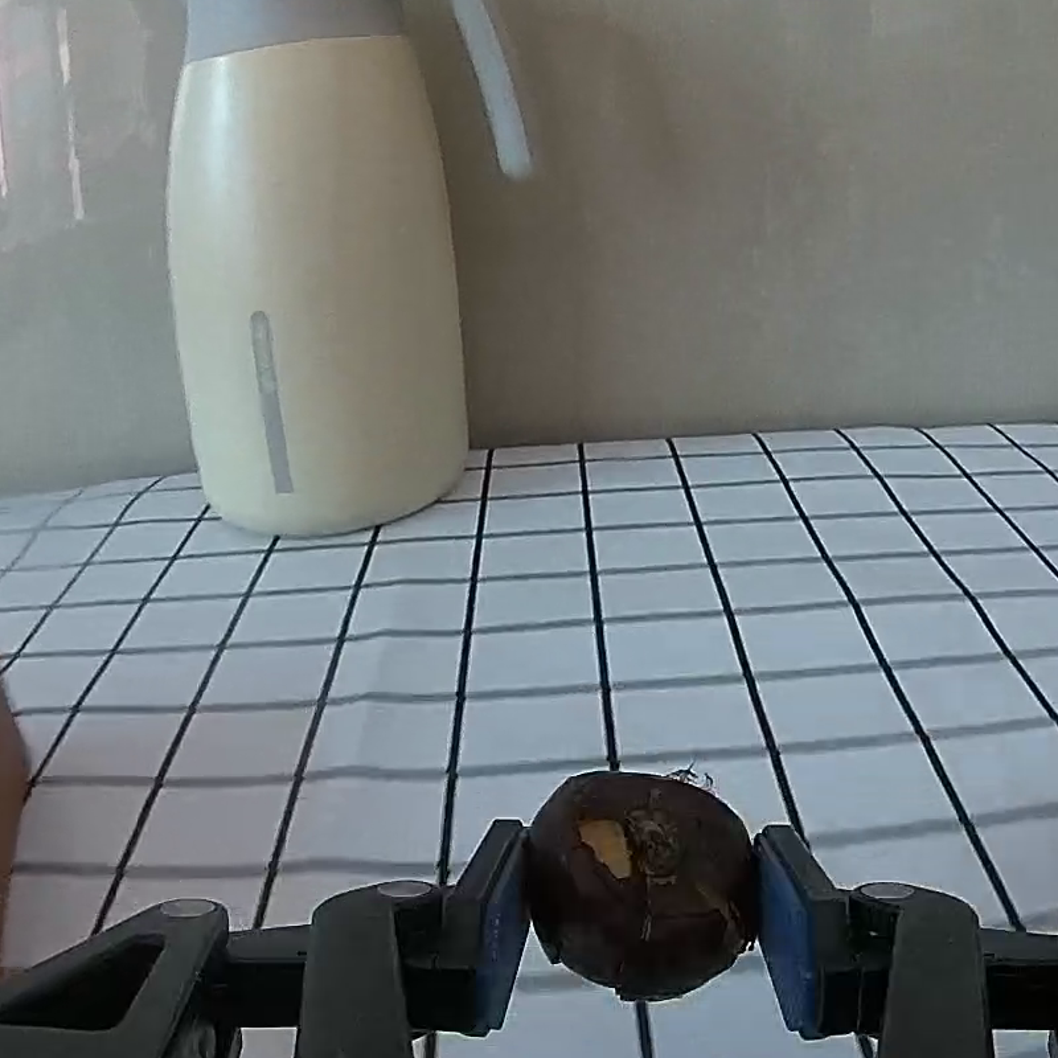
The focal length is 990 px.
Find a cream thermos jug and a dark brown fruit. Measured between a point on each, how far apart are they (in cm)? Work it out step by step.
Cream thermos jug: pixel (311, 249), depth: about 36.5 cm
Dark brown fruit: pixel (642, 869), depth: about 13.1 cm
Difference across the image: about 22.5 cm
Depth difference = 36.5 - 13.1 = 23.4 cm
Distance = sqrt(difference across the image^2 + depth difference^2) = sqrt(22.5^2 + 23.4^2) = 32.5 cm
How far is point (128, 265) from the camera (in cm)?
45.9
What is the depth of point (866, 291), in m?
0.512
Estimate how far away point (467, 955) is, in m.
0.101
